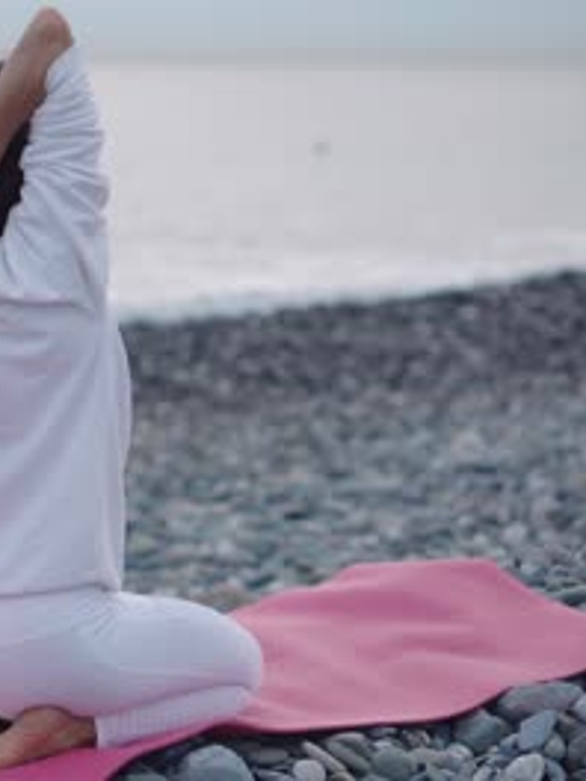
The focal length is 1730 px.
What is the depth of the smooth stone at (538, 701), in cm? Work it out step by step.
Endpoints: (495, 708), (581, 689)
True size ≈ 22.1 cm
Size in pixels = √((581 − 495)² + (708 − 689)²) = 88 px
Depth = focal length × true size / size in pixels = 1730 × 22.1 / 88 = 434.5 cm
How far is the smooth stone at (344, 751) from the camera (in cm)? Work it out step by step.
Endpoints: (329, 735), (370, 770)
True size ≈ 13.1 cm
Size in pixels = √((370 − 329)² + (770 − 735)²) = 54 px
Depth = focal length × true size / size in pixels = 1730 × 13.1 / 54 = 419.7 cm
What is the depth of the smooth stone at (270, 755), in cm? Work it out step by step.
Endpoints: (245, 757), (290, 757)
True size ≈ 10.5 cm
Size in pixels = 290 − 245 = 45 px
Depth = focal length × true size / size in pixels = 1730 × 10.5 / 45 = 403.7 cm
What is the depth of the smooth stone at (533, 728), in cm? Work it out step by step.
Endpoints: (515, 742), (558, 717)
True size ≈ 12.0 cm
Size in pixels = √((558 − 515)² + (742 − 717)²) = 50 px
Depth = focal length × true size / size in pixels = 1730 × 12.0 / 50 = 415.2 cm
